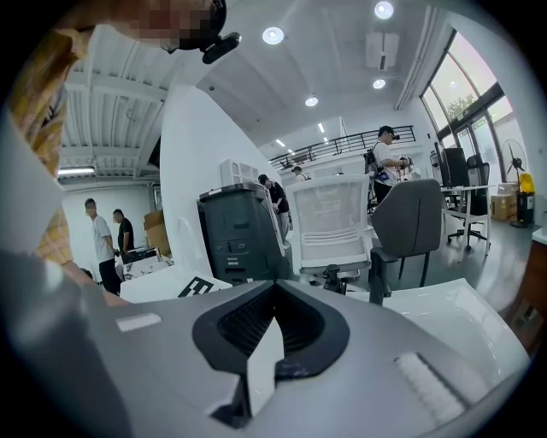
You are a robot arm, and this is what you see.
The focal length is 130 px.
The distance between the lens and the spot at pixel (172, 227) is 807 mm.
From the look of it, the spot at pixel (198, 215) is 1005 mm from the camera.
The camera sees the spot at pixel (287, 214) at a depth of 2438 mm.
Comparing the spot at pixel (220, 242) and the spot at pixel (319, 219), the smaller distance from the camera belongs to the spot at pixel (319, 219).
The spot at pixel (277, 260) appears at a camera distance of 1112 mm.
